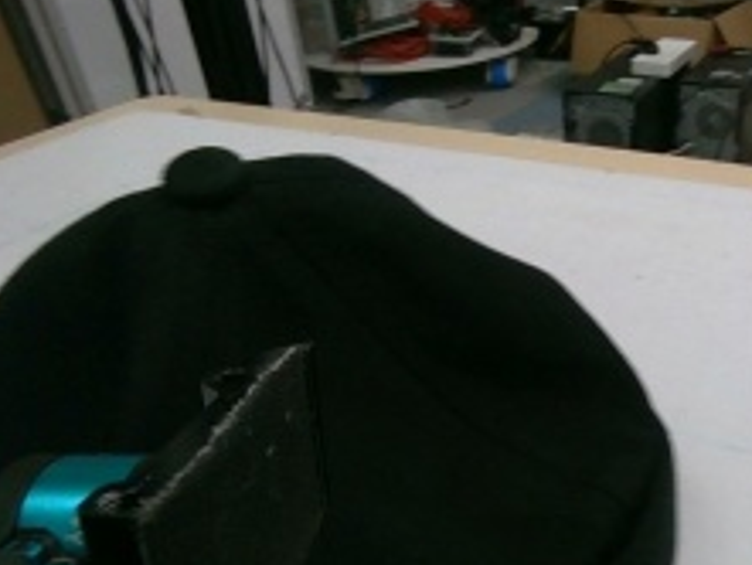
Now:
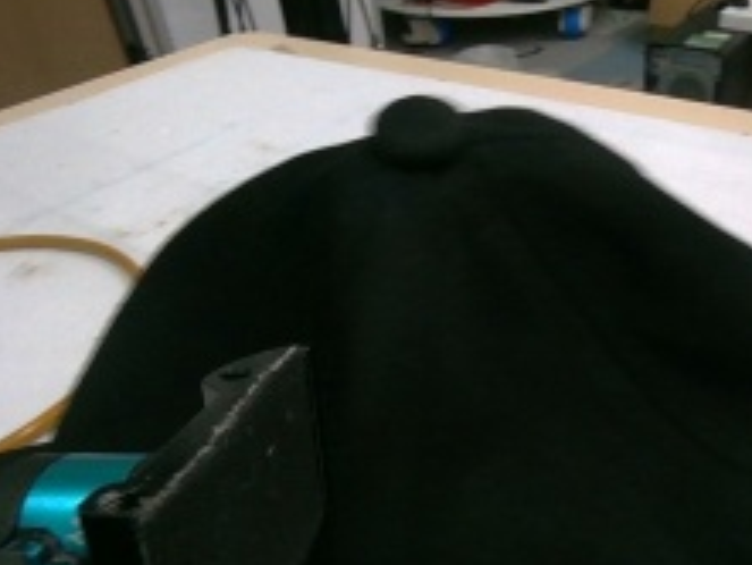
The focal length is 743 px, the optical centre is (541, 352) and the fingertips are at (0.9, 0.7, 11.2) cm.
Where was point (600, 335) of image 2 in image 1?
[379, 340]
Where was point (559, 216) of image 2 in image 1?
[335, 241]
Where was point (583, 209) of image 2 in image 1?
[356, 235]
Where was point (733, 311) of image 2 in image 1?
[493, 314]
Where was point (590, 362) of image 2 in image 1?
[370, 363]
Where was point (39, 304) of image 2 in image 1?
out of view
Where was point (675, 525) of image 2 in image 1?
[445, 497]
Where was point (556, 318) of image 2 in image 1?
[337, 327]
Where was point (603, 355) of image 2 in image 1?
[383, 357]
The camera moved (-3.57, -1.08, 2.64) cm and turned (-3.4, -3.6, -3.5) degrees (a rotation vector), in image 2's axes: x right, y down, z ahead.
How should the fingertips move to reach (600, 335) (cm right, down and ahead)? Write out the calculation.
Match in image 1: (379, 340)
Lens distortion: small
Corrected for the turn = (379, 340) rotated by (3.4, 3.6, 3.5) degrees = (429, 288)
Parallax in x = 429 - 600 = -171 px
Pixels from centre = 429 - 541 = -112 px
Depth = (focal length · move right - pixels from centre · move ahead) / parallax = (743 · (-3.57) - (-112) · 2.64) / (-171) = (-2652.51 - (-295.68)) / (-171) = -2356.83 / (-171) = 13.8 cm
Right of the camera = (x - centre x) · depth / focal length = (600 - 541) · 13.8 / 743 = 1.1 cm
Down from the camera = (y - centre y) · depth / focal length = (335 - 352) · 13.8 / 743 = -0.3 cm
From the fingertips = (right, down, depth) - fingertips = (1.1, -0.3, 13.8) - (0.9, 0.7, 11.2) = (0.2, -1.0, 2.6) cm
Between the fingers? no
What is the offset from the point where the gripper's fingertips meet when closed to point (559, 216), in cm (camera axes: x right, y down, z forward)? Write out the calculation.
Match in image 1: (335, 241)
Lens distortion: small
Corrected for the turn = (335, 241) rotated by (3.4, 3.6, 3.5) degrees = (391, 187)
Parallax in x = 391 - 559 = -168 px
Pixels from centre = 391 - 541 = -150 px
Depth = (focal length · move right - pixels from centre · move ahead) / parallax = (743 · (-3.57) - (-150) · 2.64) / (-168) = (-2652.51 - (-396)) / (-168) = -2256.51 / (-168) = 13.4 cm
Right of the camera = (x - centre x) · depth / focal length = (559 - 541) · 13.4 / 743 = 0.3 cm
Down from the camera = (y - centre y) · depth / focal length = (216 - 352) · 13.4 / 743 = -2.5 cm
From the fingertips = (right, down, depth) - fingertips = (0.3, -2.5, 13.4) - (0.9, 0.7, 11.2) = (-0.6, -3.2, 2.2) cm
Between the fingers? no
